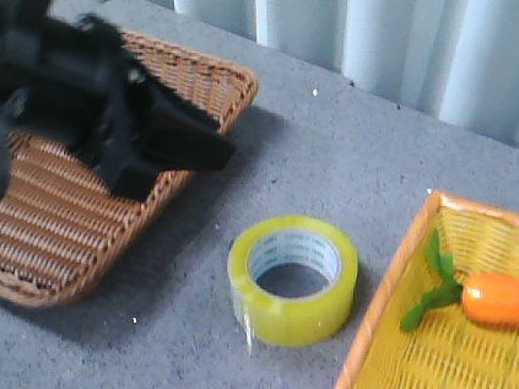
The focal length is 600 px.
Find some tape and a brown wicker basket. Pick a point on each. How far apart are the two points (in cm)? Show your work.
Tape: at (302, 239), depth ≈ 54.7 cm
Brown wicker basket: at (37, 248), depth ≈ 55.6 cm
Difference across the image ≈ 24.4 cm
Depth difference = 55.6 - 54.7 = 0.9 cm
Straight-line distance = √(difference across the image² + depth difference²) = √(24.4² + 0.9²) = 24.4 cm
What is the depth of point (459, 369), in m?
0.490
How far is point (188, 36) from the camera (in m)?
0.801
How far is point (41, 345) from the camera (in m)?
0.508
